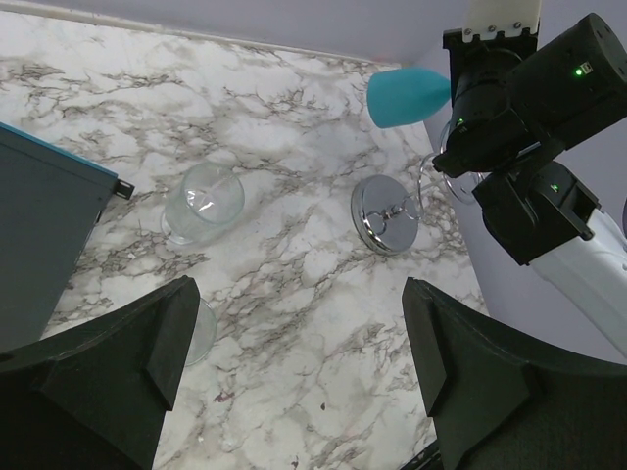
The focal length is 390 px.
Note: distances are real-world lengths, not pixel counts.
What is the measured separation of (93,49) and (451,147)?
17.81 inches

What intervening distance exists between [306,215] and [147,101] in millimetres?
270

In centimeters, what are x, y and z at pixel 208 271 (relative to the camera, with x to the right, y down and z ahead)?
(-13.8, 4.1, 48.9)

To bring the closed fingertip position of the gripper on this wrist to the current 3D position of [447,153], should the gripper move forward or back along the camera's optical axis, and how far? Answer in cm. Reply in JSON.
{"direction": "forward", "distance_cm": 18.1}

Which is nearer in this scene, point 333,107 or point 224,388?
point 224,388

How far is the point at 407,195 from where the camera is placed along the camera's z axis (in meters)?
0.711

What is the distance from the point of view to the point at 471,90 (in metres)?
0.321

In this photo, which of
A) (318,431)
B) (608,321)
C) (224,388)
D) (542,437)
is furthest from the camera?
(318,431)

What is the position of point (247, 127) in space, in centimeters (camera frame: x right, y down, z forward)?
(-10.5, -16.9, 57.9)

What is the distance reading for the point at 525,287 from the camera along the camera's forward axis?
0.761m

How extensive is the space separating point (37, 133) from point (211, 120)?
20.9 cm

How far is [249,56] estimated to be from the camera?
0.616 m

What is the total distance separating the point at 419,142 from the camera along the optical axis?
820 millimetres

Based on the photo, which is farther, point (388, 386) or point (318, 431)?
point (388, 386)

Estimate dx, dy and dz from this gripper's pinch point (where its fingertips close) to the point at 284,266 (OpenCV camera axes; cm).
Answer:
(-4.0, 2.0, 40.4)

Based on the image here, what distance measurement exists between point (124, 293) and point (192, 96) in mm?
287

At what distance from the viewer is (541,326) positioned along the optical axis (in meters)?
0.750

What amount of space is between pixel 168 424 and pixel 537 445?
442 mm

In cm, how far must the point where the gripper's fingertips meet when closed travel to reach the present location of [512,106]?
23.2

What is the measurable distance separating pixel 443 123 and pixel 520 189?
1.961 feet

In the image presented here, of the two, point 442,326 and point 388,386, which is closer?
point 442,326

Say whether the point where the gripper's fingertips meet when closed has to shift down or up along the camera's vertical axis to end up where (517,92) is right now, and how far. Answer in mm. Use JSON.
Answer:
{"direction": "up", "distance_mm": 125}

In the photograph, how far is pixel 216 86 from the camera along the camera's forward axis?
1.855 ft

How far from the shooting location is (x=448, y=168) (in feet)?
1.110

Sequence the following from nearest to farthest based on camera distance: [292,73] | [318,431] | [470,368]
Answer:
[470,368] < [318,431] < [292,73]

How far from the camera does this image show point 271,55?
64.4cm

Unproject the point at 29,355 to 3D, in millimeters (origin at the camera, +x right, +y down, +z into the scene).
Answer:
(-56, 23, 74)
